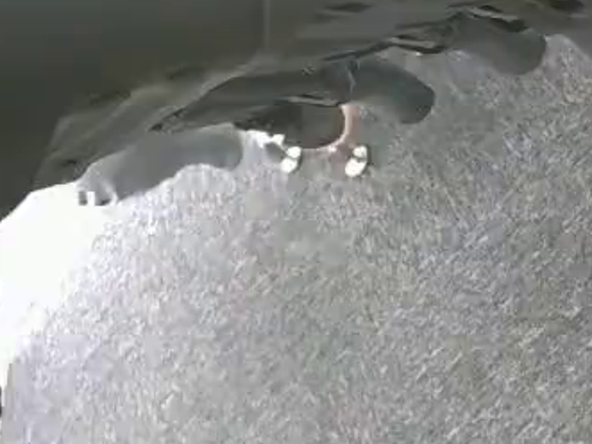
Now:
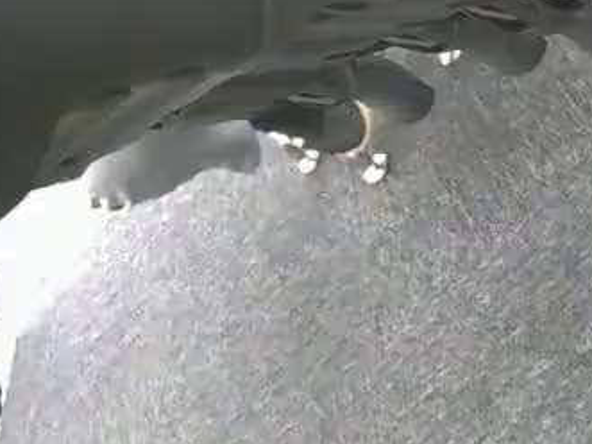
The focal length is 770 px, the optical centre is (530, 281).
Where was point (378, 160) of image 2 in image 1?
[358, 153]
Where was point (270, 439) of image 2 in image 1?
[269, 434]
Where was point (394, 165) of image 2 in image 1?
[374, 157]
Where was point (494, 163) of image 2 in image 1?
[472, 145]
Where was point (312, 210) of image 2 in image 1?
[296, 208]
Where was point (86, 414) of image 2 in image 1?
[84, 430]
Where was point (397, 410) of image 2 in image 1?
[394, 393]
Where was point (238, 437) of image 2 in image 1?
[238, 436]
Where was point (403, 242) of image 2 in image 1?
[388, 230]
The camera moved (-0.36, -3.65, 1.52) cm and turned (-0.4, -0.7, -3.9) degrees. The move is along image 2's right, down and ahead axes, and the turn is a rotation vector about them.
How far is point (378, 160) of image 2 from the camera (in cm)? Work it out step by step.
Match in image 1: (358, 153)
Lens distortion: small
Without the rotation = (358, 153) rotated by (0.4, 0.7, 3.9) degrees = (377, 137)
Disparity in y = 137 − 160 = -23 px
Pixels from centre = 137 − 281 = -144 px
Depth = (focal length × move down − pixels from centre × move ahead) ÷ disparity = (770 × (-3.65) − (-144) × 1.52) ÷ (-23) = (-2810.5 − (-218.88)) ÷ (-23) = -2591.62 ÷ (-23) = 112.7 cm
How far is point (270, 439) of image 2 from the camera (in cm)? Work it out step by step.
Match in image 1: (269, 434)
Lens distortion: small
Without the rotation = (269, 434) rotated by (0.4, 0.7, 3.9) degrees = (270, 410)
Disparity in y = 410 − 439 = -29 px
Pixels from centre = 410 − 281 = 129 px
Depth = (focal length × move down − pixels from centre × move ahead) ÷ disparity = (770 × (-3.65) − 129 × 1.52) ÷ (-29) = (-2810.5 − 196.08) ÷ (-29) = -3006.58 ÷ (-29) = 103.7 cm
